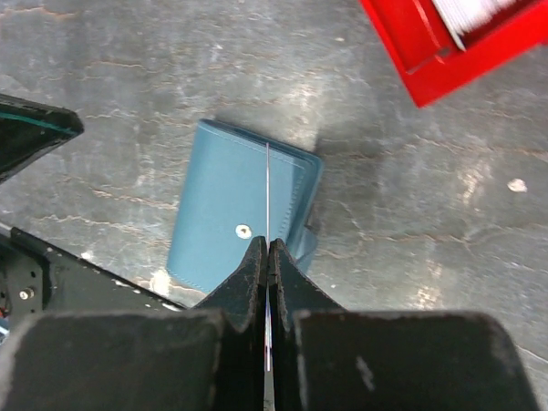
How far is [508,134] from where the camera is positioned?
166 millimetres

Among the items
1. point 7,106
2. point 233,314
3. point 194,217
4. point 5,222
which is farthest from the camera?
point 5,222

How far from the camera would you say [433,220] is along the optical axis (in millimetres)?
187

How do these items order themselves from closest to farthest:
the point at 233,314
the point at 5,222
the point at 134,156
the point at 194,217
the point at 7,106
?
1. the point at 233,314
2. the point at 7,106
3. the point at 194,217
4. the point at 134,156
5. the point at 5,222

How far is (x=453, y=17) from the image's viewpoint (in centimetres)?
11.7

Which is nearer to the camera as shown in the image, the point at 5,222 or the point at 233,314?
the point at 233,314

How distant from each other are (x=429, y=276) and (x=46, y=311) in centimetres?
32.6

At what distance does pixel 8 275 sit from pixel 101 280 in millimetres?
106

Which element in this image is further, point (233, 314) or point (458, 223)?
point (458, 223)

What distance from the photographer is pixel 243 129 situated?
21.2 cm

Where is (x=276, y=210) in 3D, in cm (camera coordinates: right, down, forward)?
(0.1, 0.3, 19.9)

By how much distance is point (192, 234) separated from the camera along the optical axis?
0.738 ft

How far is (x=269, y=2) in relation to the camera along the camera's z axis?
191 millimetres

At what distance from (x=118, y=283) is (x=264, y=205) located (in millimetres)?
158

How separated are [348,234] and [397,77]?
8.7 centimetres

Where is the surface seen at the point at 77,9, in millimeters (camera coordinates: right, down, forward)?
(-132, -131, 237)

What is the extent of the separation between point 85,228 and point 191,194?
4.84 inches

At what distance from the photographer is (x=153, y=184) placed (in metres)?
0.25

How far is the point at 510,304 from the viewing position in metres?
0.18

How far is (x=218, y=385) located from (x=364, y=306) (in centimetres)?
19.2

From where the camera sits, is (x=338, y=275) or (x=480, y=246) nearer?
(x=480, y=246)

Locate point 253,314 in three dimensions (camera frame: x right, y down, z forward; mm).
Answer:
(-4, 23, 76)

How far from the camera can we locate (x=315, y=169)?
0.20 meters
